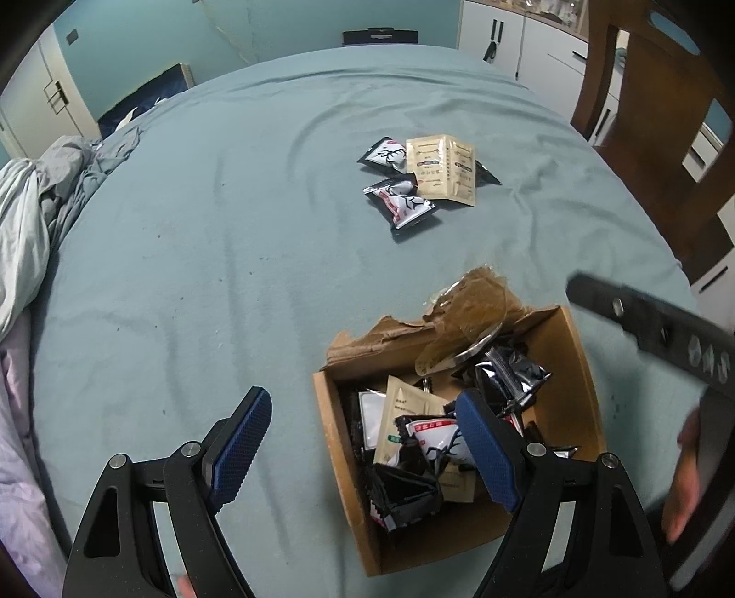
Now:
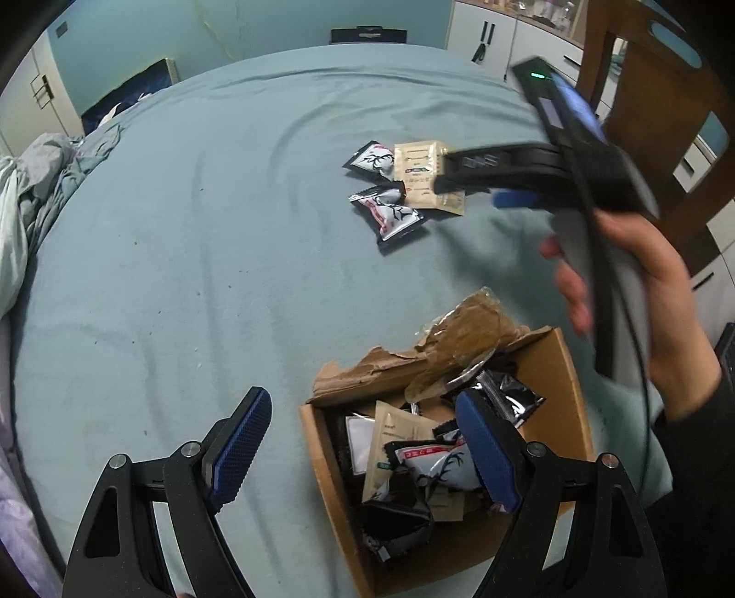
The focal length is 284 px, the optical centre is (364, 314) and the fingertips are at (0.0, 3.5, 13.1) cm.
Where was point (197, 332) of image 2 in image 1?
[219, 315]
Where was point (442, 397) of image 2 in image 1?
[453, 375]
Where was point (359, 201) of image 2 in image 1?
[373, 193]
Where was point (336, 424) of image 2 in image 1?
[349, 399]
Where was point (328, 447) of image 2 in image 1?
[341, 421]
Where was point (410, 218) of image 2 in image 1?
[422, 207]
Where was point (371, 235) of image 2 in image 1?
[385, 224]
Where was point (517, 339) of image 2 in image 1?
[524, 316]
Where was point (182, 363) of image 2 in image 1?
[203, 344]
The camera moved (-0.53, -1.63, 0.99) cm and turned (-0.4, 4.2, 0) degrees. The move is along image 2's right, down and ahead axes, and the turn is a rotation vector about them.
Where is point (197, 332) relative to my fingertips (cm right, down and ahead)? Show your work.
Same point in image 1: (219, 315)
Lens distortion: too large to triangulate
Estimated depth ≈ 21.9 cm
Right of the camera ≈ -14.7 cm
Down from the camera ≈ 1.6 cm
Offset = (right, down, depth) − fingertips = (-14.7, 1.6, 21.9) − (0.0, 3.5, 13.1) = (-14.7, -1.9, 8.8) cm
Is that point where the fingertips would close? no
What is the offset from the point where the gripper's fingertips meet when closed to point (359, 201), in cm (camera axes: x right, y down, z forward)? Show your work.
Same point in image 1: (373, 193)
Lens distortion: too large to triangulate
Estimated depth ≈ 26.1 cm
Right of the camera ≈ -0.5 cm
Down from the camera ≈ -10.9 cm
Offset = (right, down, depth) − fingertips = (-0.5, -10.9, 26.1) − (0.0, 3.5, 13.1) = (-0.5, -14.4, 13.0) cm
Is that point where the fingertips would close? no
